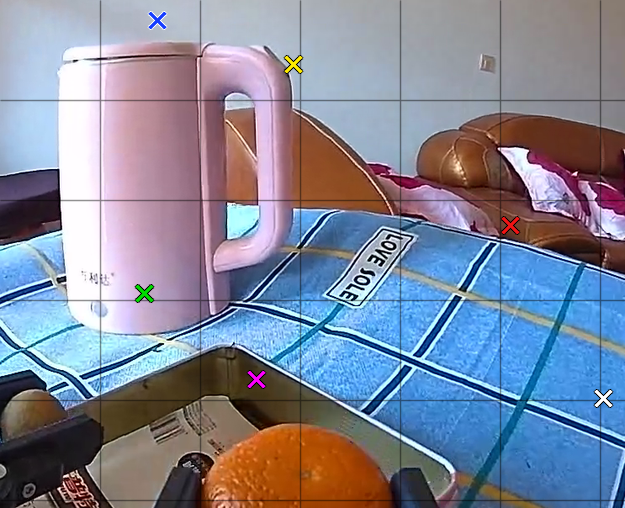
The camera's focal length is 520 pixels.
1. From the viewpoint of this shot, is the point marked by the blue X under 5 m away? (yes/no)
Yes.
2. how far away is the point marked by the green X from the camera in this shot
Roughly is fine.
About 0.36 m.
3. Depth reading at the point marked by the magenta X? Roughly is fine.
About 0.27 m.
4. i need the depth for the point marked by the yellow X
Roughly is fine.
About 2.26 m.
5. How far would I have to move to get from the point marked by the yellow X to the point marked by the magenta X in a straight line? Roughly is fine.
About 2.21 m.
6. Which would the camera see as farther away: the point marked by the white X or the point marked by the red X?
The point marked by the red X.
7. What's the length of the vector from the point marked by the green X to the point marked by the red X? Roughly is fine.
About 1.77 m.
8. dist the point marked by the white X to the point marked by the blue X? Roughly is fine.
About 2.21 m.
